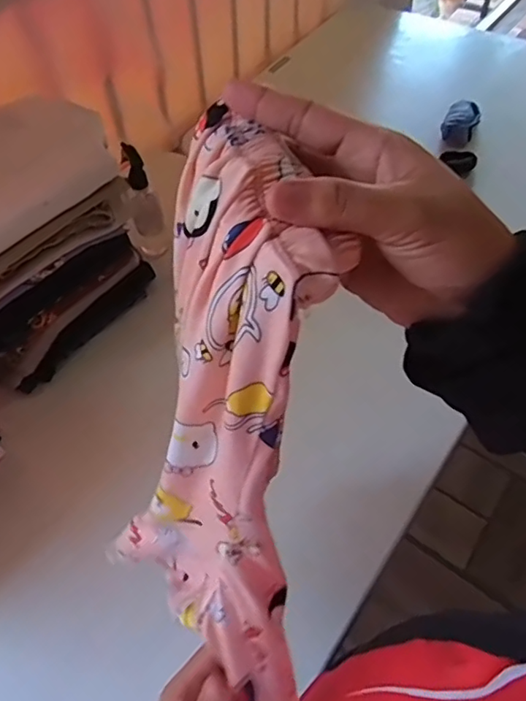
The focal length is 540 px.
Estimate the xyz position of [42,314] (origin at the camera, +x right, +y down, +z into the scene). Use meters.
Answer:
(-0.298, -0.050, 0.712)

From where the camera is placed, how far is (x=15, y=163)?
658mm

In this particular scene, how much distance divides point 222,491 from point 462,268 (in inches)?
6.65

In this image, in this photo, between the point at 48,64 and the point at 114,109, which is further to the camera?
the point at 114,109

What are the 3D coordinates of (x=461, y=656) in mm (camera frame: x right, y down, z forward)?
(112, 175, 329)

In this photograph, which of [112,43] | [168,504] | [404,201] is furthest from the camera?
[112,43]

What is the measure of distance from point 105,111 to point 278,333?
884 millimetres

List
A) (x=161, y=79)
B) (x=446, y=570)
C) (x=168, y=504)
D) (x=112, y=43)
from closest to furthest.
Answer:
(x=168, y=504) → (x=112, y=43) → (x=161, y=79) → (x=446, y=570)

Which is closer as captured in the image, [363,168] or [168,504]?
[363,168]

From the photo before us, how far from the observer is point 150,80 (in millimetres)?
998

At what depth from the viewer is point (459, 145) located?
1.03 meters

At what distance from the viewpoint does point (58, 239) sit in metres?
0.67

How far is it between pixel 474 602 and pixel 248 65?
1.31 m

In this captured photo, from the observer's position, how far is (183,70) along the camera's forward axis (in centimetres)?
105.6

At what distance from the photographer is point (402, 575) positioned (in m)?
1.30

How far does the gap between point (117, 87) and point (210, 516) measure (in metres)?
0.87

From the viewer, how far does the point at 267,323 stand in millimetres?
221

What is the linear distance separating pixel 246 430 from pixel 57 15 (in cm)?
79.4

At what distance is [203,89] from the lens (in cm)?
113.0

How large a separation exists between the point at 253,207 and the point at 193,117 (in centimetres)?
102.3

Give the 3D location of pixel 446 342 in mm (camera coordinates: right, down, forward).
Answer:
(81, -4, 251)

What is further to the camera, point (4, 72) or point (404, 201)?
point (4, 72)

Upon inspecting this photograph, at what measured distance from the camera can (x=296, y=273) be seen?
0.678ft
